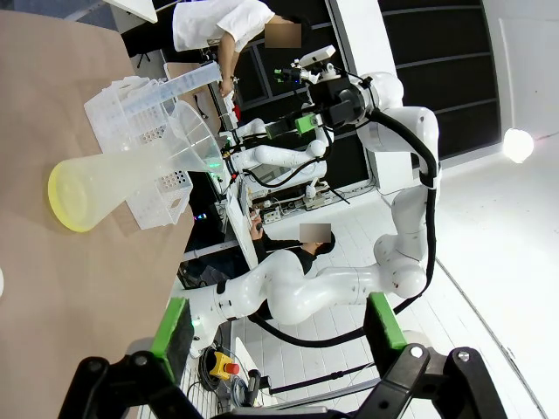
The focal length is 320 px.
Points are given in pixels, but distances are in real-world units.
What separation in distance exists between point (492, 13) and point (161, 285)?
5.39 metres

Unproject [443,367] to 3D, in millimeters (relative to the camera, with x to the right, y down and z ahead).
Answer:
(58, 53, 92)

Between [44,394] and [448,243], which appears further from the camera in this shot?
[448,243]

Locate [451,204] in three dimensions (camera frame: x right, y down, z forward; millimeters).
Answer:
(2165, -138, 3557)

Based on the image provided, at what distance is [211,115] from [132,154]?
6.871 ft

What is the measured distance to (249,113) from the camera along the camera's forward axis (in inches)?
172.32

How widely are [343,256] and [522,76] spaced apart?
3.77 meters

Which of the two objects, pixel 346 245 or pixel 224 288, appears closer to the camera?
pixel 224 288

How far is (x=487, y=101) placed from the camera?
406.0 cm

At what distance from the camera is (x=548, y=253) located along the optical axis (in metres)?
2.18

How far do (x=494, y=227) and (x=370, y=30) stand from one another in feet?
9.53

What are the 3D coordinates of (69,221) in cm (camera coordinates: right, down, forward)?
(-26.8, 0.7, 34.4)

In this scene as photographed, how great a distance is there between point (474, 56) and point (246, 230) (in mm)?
4365

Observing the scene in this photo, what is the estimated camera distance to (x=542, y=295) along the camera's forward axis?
187.6 centimetres

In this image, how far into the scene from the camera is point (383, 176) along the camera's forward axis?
465.0cm

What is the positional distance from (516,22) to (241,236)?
4605 millimetres

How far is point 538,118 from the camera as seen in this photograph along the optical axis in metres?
3.32

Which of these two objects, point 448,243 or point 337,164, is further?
point 337,164

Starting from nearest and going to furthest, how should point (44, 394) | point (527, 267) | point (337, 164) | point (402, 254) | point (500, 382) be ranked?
1. point (44, 394)
2. point (402, 254)
3. point (500, 382)
4. point (527, 267)
5. point (337, 164)

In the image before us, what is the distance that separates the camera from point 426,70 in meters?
3.86

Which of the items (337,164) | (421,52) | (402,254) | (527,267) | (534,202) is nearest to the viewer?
(402,254)

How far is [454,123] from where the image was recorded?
4.26 metres

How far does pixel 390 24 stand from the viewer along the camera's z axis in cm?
355.1
